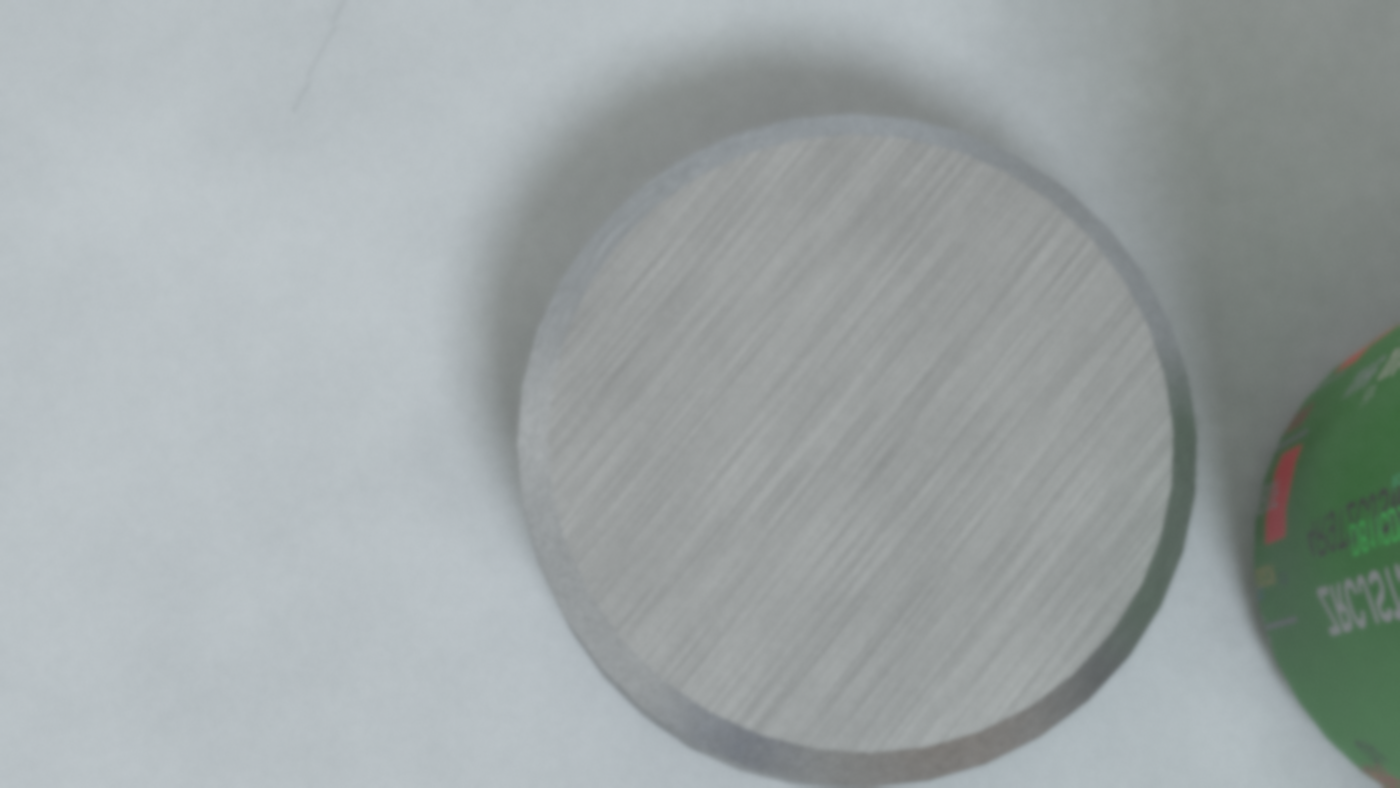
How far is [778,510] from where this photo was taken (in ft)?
0.86

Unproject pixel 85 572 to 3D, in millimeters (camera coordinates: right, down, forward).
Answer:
(-84, 24, 296)

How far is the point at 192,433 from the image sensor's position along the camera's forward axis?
0.982 feet

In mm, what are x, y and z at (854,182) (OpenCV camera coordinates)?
(19, -27, 272)

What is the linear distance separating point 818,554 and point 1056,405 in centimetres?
3.5

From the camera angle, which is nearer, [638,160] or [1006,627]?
[1006,627]

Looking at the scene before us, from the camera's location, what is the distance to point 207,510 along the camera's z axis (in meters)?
0.30

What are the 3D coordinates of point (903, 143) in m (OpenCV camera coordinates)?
(0.026, -0.032, 0.273)

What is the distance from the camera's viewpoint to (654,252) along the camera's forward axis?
269 mm

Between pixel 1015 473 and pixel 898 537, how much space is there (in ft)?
0.05

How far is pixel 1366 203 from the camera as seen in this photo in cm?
30.9

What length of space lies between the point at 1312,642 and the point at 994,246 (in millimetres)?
64

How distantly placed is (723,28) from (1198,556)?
101 mm

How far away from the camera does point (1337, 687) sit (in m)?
0.27

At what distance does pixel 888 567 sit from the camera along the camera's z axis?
0.26 metres

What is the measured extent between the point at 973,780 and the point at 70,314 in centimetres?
14.1

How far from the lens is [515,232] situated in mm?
306

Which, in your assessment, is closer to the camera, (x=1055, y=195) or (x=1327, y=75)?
(x=1055, y=195)

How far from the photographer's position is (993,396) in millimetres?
267

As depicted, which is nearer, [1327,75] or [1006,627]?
[1006,627]

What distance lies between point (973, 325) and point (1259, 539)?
0.06m
